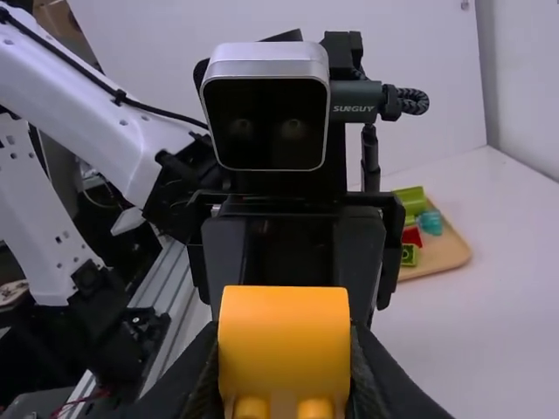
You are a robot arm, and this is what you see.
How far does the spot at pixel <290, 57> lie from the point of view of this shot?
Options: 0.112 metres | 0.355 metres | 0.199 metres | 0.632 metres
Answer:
0.112 metres
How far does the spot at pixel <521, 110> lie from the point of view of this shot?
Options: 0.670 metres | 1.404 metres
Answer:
0.670 metres
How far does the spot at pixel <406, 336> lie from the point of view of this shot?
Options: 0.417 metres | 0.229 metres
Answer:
0.417 metres
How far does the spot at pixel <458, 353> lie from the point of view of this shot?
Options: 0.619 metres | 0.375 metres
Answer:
0.375 metres
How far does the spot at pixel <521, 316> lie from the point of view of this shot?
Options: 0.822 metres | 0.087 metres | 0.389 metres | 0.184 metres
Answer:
0.389 metres
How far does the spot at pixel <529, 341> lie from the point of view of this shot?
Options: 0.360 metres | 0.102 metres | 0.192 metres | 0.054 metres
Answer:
0.360 metres
